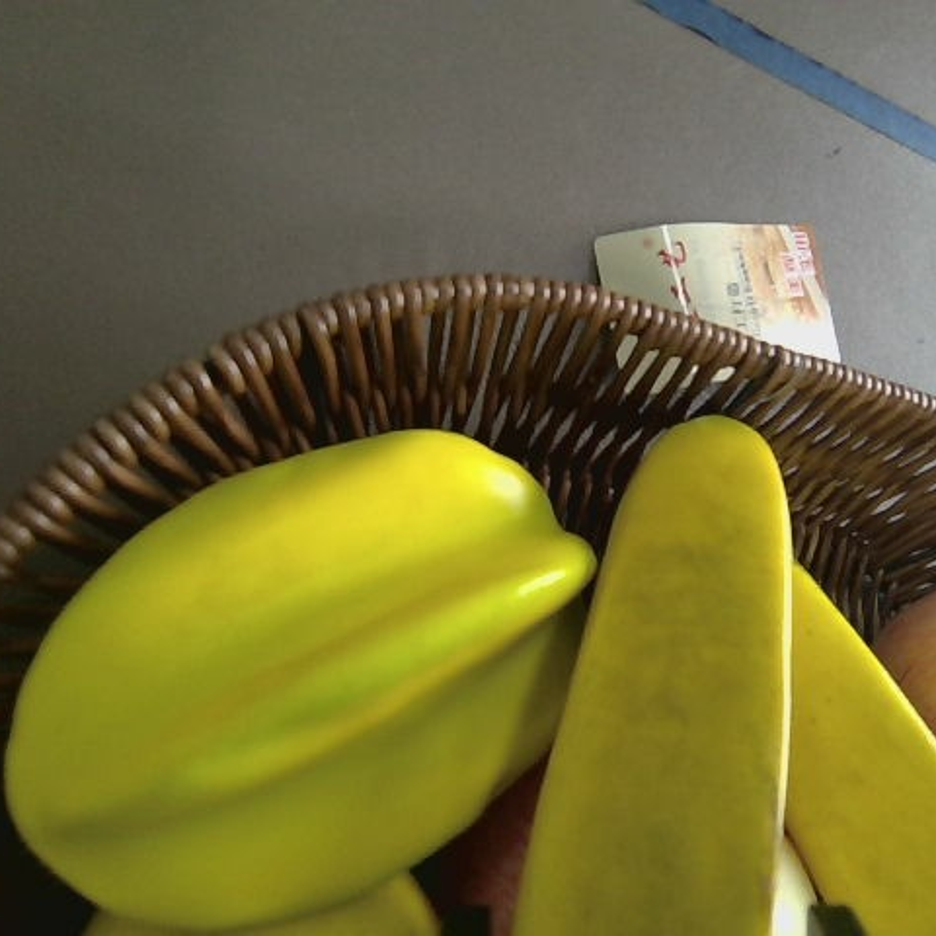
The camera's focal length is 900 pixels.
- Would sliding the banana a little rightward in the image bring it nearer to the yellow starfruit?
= no
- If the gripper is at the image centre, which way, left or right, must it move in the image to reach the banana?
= right
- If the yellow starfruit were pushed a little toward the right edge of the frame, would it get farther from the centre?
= no
